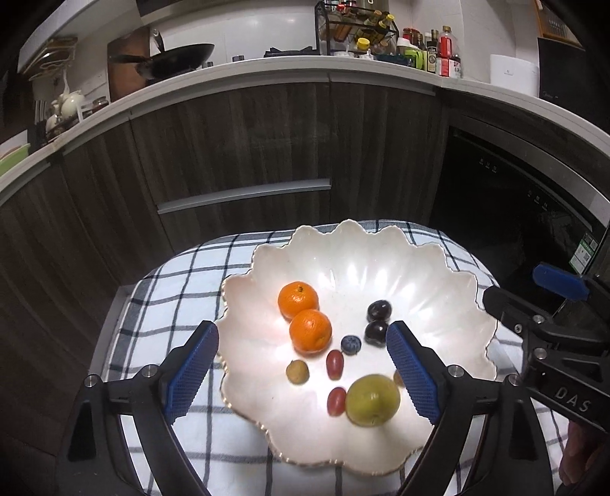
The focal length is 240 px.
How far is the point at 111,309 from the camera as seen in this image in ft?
2.53

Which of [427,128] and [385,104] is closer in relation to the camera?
[385,104]

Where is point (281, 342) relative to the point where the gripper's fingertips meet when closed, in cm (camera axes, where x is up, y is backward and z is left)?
(-5.6, -11.6, 2.2)

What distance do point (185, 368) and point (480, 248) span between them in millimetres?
763

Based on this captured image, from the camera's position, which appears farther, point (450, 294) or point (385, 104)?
point (385, 104)

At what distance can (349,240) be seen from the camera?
30.6cm

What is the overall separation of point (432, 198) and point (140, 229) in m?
1.08

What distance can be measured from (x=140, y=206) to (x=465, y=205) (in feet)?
3.49

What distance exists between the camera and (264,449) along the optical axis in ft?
0.53

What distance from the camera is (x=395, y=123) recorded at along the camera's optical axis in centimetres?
59.5

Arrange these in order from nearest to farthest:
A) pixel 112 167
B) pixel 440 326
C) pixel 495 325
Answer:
pixel 495 325 → pixel 440 326 → pixel 112 167

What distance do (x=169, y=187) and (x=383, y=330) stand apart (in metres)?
0.71

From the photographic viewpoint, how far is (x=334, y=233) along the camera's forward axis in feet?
1.00

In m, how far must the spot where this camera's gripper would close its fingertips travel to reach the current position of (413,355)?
0.07

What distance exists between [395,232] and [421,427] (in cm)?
23.3

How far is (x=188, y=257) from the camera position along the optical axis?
1.200 feet

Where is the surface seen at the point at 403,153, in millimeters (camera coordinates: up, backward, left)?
(352, -665, -334)

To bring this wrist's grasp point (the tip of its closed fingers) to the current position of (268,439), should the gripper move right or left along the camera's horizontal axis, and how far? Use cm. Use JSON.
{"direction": "left", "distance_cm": 2.3}

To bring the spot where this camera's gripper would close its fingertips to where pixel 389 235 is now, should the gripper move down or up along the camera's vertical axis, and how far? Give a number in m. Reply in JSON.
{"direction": "up", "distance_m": 0.067}

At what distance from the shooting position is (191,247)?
2.583 ft

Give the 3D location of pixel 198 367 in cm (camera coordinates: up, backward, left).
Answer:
(-4.4, -8.3, 4.3)

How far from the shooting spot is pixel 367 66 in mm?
454

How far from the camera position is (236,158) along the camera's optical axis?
61.8cm

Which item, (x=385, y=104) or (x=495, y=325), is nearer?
(x=495, y=325)

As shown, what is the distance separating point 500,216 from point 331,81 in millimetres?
584

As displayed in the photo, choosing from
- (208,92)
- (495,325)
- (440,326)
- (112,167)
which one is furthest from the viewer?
(112,167)

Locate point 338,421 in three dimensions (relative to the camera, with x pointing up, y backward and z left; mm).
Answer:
(-147, -176, -33)
